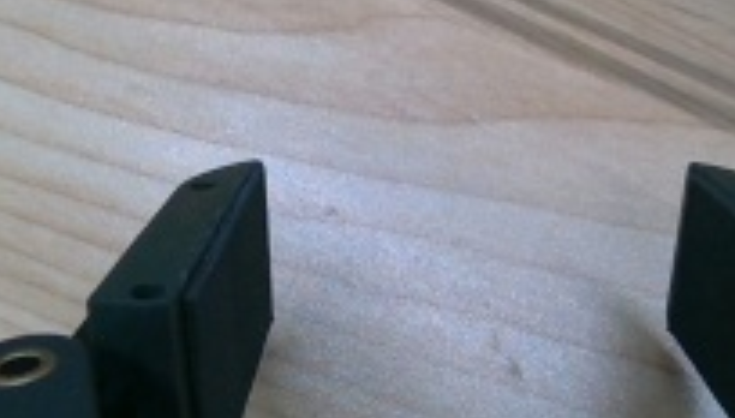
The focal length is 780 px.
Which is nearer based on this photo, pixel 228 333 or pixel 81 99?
pixel 228 333

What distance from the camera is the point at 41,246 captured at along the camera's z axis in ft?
0.39

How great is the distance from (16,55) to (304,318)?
0.238 ft

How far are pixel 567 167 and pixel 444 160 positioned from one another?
0.064ft

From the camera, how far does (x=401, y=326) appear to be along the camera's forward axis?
0.365 feet

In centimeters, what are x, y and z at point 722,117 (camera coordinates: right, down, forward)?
(6.0, -1.5, 12.8)

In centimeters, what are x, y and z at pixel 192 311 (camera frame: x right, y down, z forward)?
(-1.5, 0.9, 6.9)

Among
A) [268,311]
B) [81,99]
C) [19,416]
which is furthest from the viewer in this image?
[81,99]

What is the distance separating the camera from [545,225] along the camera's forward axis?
118 millimetres

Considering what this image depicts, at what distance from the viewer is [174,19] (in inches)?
5.59

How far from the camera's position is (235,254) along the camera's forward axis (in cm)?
8.3

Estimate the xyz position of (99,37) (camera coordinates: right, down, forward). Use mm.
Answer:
(-47, -30, 141)

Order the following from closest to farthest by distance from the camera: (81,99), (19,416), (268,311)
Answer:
(19,416) → (268,311) → (81,99)

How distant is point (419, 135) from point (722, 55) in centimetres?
5.6

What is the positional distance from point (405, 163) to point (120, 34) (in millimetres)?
58

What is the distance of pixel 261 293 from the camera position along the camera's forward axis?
98 millimetres

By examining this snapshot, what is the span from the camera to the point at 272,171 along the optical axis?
12.5 centimetres

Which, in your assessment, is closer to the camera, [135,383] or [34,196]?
[135,383]

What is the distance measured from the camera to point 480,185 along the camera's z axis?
0.402 ft

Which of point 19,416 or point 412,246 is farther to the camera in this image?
point 412,246

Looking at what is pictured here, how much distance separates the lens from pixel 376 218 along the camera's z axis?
12.0cm

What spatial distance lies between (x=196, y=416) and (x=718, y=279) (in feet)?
0.19

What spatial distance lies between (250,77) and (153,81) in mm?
17
